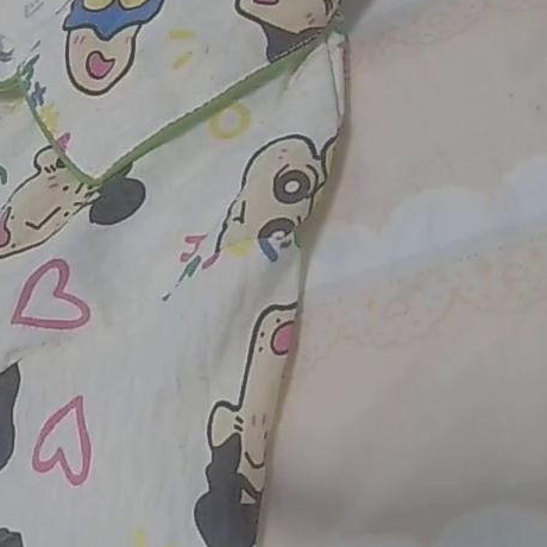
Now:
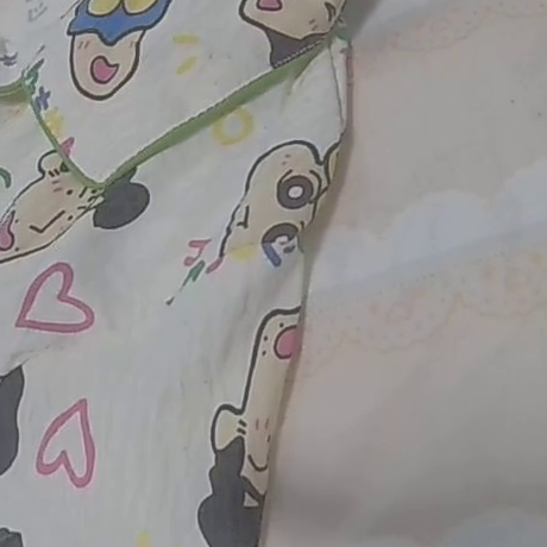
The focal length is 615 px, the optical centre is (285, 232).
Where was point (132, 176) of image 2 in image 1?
[128, 172]
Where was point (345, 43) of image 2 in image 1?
[342, 37]
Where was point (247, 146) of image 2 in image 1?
[244, 141]
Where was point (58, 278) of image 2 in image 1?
[54, 275]
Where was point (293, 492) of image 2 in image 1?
[290, 490]
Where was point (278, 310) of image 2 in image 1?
[275, 306]
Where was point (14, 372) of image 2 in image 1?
[10, 369]
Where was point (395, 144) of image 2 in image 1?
[392, 138]
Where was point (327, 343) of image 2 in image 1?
[324, 338]
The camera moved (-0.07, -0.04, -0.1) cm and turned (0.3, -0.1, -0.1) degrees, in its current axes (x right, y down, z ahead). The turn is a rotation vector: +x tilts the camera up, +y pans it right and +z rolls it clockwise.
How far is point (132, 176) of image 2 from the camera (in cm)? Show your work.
In image 1: (128, 172)
Lens distortion: small
With the camera's turn undone = (128, 172) rotated by (-0.3, 0.1, 0.1) degrees = (129, 175)
Disparity in x = 129 - 132 = -3 px, too small to triangulate
Depth by eye ≈ 18.3 cm
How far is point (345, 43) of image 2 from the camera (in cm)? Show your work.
In image 1: (342, 37)
Lens distortion: small
With the camera's turn undone = (342, 37) rotated by (-0.3, 0.1, 0.1) degrees = (343, 41)
Disparity in x = 343 - 345 = -2 px, too small to triangulate
Depth by eye ≈ 18.0 cm
